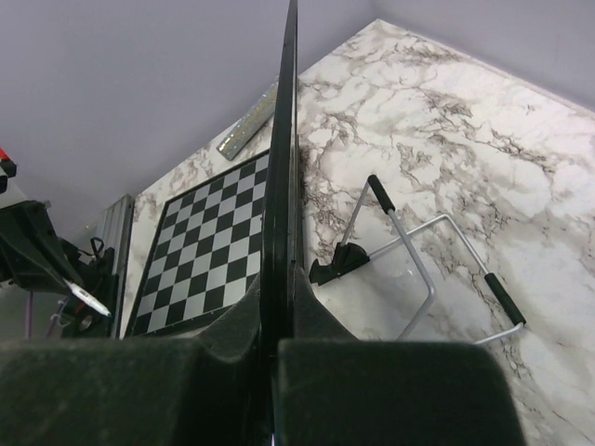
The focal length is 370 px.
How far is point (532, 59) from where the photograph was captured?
1.455 ft

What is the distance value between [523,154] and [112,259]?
756mm

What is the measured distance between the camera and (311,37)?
0.811 m

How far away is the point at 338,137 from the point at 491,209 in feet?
0.948

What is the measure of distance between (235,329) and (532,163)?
0.423 meters

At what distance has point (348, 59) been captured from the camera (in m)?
0.752

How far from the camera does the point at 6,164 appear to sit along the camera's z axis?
0.422m

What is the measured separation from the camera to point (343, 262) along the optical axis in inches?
16.56

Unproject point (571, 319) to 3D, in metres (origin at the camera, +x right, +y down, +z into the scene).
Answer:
(0.222, 0.077, 0.295)

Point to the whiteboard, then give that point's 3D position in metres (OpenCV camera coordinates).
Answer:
[281,139], at (-0.005, -0.024, 0.105)

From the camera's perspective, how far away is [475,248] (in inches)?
14.70

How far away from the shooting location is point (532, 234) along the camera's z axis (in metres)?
0.351

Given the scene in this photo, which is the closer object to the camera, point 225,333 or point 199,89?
point 225,333

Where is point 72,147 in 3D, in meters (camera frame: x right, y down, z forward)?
(-0.523, -0.178, 0.829)

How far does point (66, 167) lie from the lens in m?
0.855

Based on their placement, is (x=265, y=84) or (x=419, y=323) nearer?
(x=419, y=323)

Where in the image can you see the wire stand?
(423, 269)

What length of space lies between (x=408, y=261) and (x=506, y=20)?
1.061 feet

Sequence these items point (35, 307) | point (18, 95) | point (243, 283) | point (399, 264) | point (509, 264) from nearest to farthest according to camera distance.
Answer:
point (509, 264), point (399, 264), point (243, 283), point (18, 95), point (35, 307)
